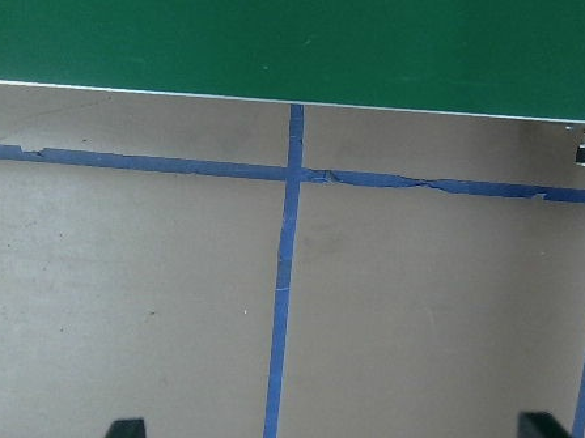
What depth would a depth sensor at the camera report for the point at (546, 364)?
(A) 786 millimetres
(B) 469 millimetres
(B)

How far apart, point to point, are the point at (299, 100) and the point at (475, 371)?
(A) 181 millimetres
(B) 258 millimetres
(B)

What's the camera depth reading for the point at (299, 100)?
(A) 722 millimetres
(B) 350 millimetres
(B)

